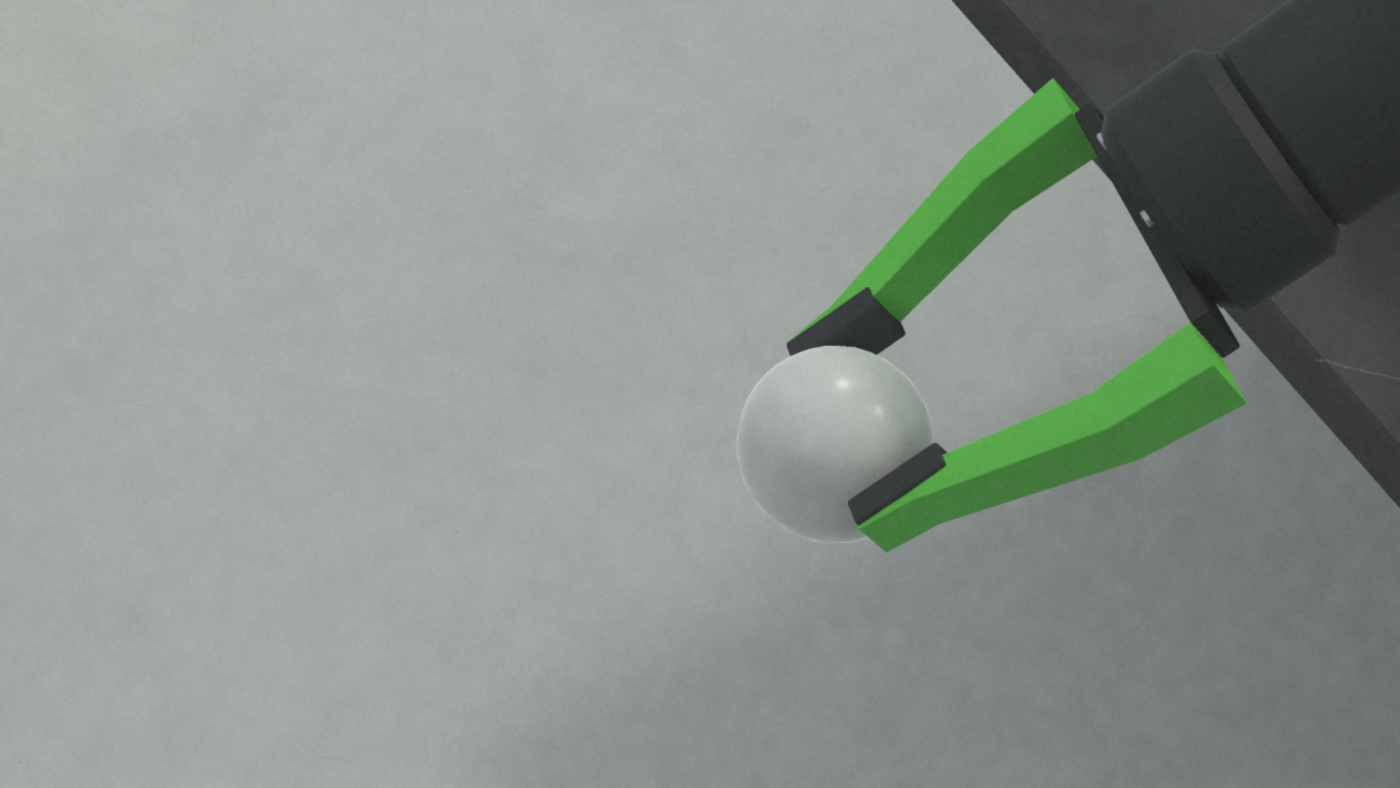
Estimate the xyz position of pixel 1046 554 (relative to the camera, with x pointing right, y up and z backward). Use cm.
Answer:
(21.5, -10.0, -161.7)

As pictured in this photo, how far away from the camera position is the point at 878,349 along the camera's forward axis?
76.6 cm

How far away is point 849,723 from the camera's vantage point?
5.114ft

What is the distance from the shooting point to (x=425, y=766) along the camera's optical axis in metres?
1.550

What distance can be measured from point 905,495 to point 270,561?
0.976 metres

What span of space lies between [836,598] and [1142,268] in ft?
1.061

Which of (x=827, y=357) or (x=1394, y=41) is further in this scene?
(x=827, y=357)

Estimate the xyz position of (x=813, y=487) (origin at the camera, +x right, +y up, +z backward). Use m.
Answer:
(0.032, -0.026, -0.723)

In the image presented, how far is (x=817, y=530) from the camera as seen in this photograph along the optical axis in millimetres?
734

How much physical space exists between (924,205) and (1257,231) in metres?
0.115

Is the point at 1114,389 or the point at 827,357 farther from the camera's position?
the point at 827,357

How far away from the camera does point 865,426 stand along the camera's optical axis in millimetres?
721

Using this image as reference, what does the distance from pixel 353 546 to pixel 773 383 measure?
934 millimetres

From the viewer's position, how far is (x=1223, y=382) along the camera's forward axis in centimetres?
67.3

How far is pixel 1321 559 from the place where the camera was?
1.611 metres

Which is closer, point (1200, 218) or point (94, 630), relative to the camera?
point (1200, 218)

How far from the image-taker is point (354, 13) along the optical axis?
1869mm
